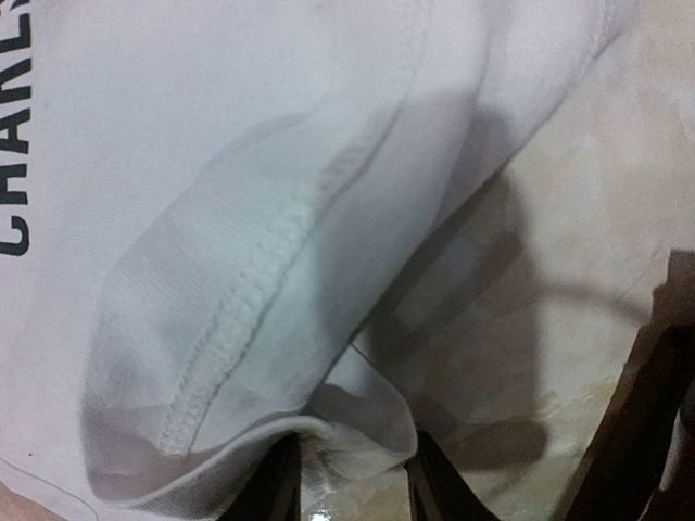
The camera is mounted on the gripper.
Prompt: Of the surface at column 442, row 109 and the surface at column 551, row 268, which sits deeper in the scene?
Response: The surface at column 551, row 268

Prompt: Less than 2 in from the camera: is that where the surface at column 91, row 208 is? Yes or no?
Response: No

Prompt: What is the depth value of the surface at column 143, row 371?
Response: 3.8 in

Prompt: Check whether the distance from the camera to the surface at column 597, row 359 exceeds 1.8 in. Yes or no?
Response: Yes

